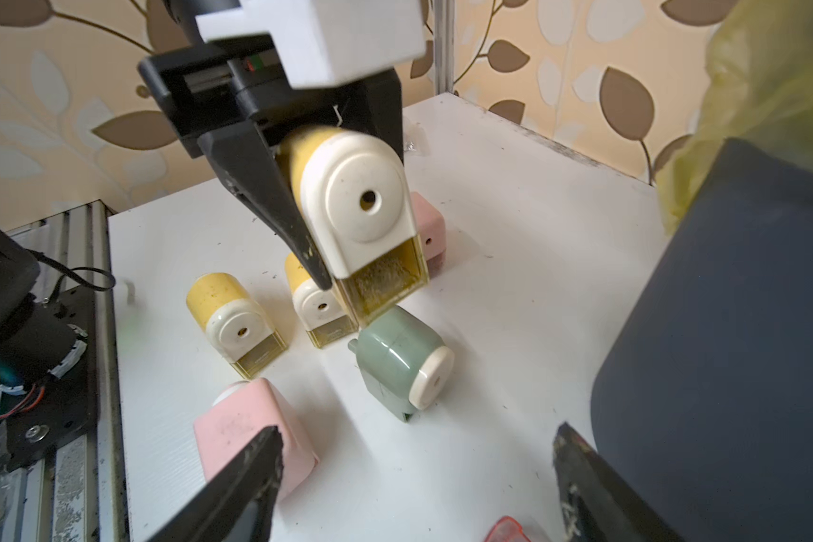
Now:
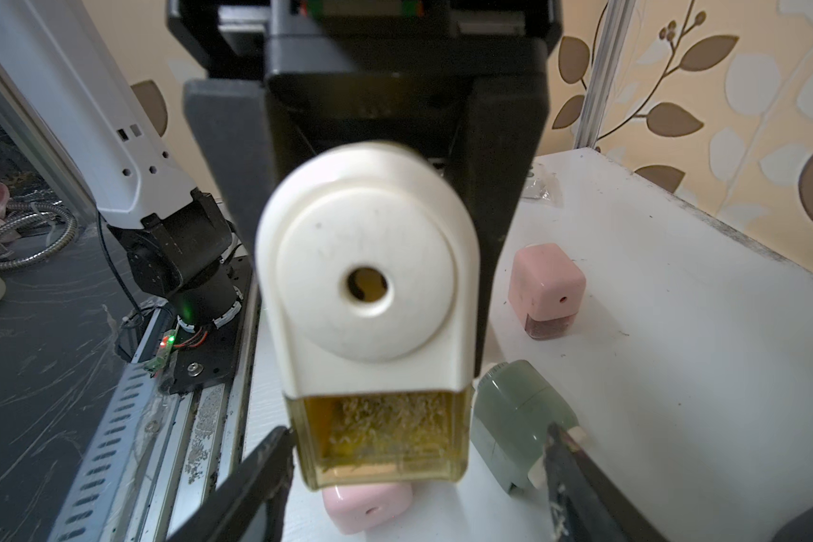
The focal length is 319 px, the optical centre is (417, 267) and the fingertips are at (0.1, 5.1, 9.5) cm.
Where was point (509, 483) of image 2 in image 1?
[402, 414]
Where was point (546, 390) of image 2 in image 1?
[412, 326]
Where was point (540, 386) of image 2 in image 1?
[406, 324]
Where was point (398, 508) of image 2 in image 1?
[299, 477]
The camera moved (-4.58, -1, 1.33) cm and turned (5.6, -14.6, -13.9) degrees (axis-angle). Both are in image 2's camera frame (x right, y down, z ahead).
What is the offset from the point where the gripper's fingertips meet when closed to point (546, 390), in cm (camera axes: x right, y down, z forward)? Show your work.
Same point in image 1: (412, 326)
Lens distortion: small
Corrected for the turn = (412, 326) rotated by (-5.6, 14.6, 13.9) degrees = (476, 368)
Disparity in x = 476 - 546 = -70 px
Pixels from centre = 476 - 417 = 59 px
Depth = (focal length * move right - pixels from centre * move ahead) / disparity = (319 * (-4.58) - 59 * 1.33) / (-70) = (-1461.02 - 78.47) / (-70) = -1539.49 / (-70) = 22.0 cm
Right of the camera ≈ 8.9 cm
Down from the camera ≈ 7.9 cm
From the fingertips = (right, down, depth) - fingertips = (8.9, 7.9, 22.0) - (0.1, 5.1, 9.5) = (8.8, 2.8, 12.5) cm
Between the fingers? no
